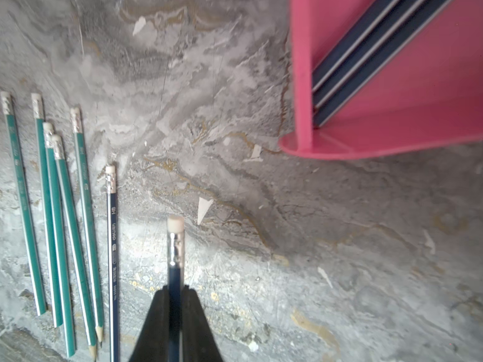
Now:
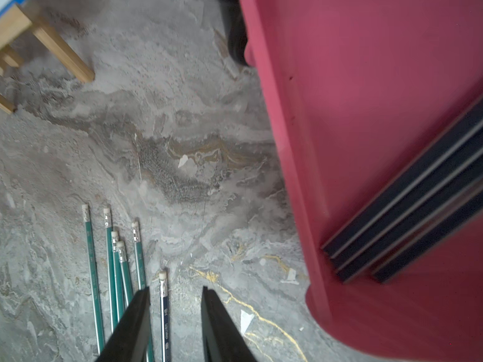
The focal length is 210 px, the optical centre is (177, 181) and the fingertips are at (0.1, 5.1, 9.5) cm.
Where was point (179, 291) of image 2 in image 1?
[129, 187]
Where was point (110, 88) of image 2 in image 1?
out of view
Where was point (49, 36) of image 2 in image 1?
out of view
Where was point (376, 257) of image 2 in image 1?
[362, 84]
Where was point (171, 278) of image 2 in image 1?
[121, 174]
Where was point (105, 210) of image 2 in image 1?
[35, 96]
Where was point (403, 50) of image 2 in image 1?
out of view
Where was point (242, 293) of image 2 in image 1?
[201, 179]
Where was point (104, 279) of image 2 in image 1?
[36, 186]
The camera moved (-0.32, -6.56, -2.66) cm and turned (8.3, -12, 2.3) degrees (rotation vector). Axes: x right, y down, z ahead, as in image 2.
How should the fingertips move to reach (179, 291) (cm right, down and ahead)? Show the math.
In image 1: (129, 187)
Lens distortion: small, but non-square pixels can throw off triangulation
Estimated depth ≈ 19.4 cm
Right of the camera ≈ 0.1 cm
Down from the camera ≈ 9.5 cm
Offset = (right, down, depth) − fingertips = (0.1, 9.5, 19.4) − (0.1, 5.1, 9.5) = (0.0, 4.4, 9.9) cm
Would closing now pinch that exact spot? no
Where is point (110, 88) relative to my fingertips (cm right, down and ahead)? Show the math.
In image 1: out of view, so can't triangulate
Estimated depth ≈ 25.1 cm
Right of the camera ≈ -8.0 cm
Down from the camera ≈ -10.3 cm
Offset = (right, down, depth) − fingertips = (-8.0, -10.3, 25.1) − (0.1, 5.1, 9.5) = (-8.1, -15.4, 15.6) cm
Would closing now pinch that exact spot? no
